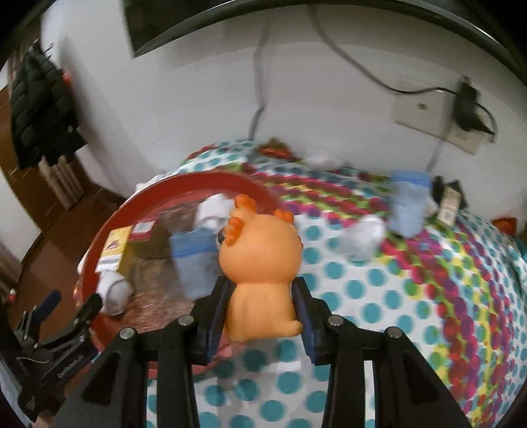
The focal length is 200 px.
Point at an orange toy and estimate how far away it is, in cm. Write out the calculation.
Position in the image: (260, 252)
Edge pixels: (221, 268), (299, 268)
Size in the image = 299 - 221 = 78 px
True size ≈ 4.2 cm
Distance = focal length * true size / size in the image = 200 * 4.2 / 78 = 10.8 cm
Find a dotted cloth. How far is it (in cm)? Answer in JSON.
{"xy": [416, 290], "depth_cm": 18.5}
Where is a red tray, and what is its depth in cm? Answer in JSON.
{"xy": [194, 186], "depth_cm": 35.5}
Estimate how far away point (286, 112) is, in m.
0.346
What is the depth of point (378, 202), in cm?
28.7
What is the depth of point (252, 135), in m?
0.426
